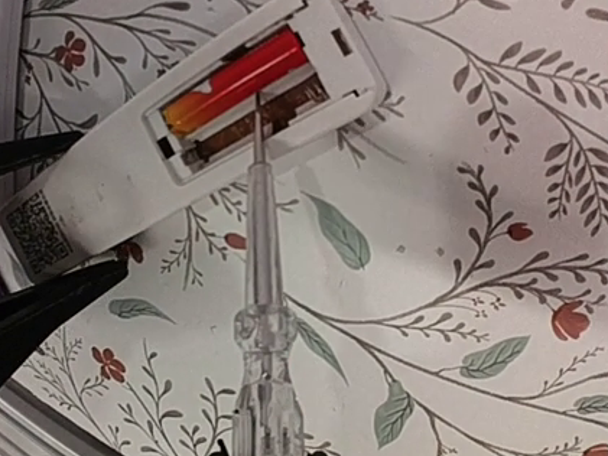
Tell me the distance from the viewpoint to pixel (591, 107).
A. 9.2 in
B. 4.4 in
B
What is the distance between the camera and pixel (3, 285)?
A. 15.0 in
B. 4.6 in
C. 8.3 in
C
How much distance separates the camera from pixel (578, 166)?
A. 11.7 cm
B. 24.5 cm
A
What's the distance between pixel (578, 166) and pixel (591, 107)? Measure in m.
0.016 m
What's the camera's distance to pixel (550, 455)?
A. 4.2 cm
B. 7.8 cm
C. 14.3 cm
C
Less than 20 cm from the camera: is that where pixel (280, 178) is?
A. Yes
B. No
A
